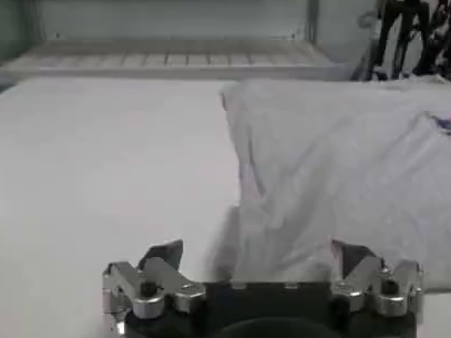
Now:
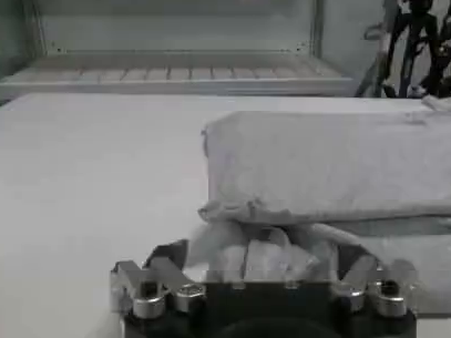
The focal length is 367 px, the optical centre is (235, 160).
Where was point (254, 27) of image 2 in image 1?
[250, 13]
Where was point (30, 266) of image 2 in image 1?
[47, 228]
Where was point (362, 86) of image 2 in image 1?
[356, 73]
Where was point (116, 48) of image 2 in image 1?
[115, 34]
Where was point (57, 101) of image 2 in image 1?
[60, 85]
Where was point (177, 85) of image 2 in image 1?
[175, 71]
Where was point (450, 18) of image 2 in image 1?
[442, 5]
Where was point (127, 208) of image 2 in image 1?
[130, 181]
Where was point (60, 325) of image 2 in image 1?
[76, 274]
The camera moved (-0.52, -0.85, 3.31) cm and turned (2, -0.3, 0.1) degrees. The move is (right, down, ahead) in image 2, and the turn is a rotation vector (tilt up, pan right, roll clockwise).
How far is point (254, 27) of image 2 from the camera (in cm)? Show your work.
Match in image 1: (250, 13)
Lens distortion: small
Corrected for the turn = (250, 13) rotated by (-2, 0.3, -0.1) degrees = (251, 28)
Shift in x = 251 - 254 = -3 px, too small to triangulate
Depth ≈ 123.1 cm
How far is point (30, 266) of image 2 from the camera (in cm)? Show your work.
Match in image 1: (47, 228)
Lens distortion: small
Corrected for the turn = (47, 228) rotated by (-2, 0.3, -0.1) degrees = (48, 241)
Shift in y = 241 - 266 = -25 px
Pixels from centre = 241 - 160 = 81 px
Depth = (focal length * move down - pixels from centre * move ahead) / shift = (367 * (-0.85) - 81 * 3.31) / (-25) = (-311.95 - 268.11) / (-25) = -580.06 / (-25) = 23.2 cm
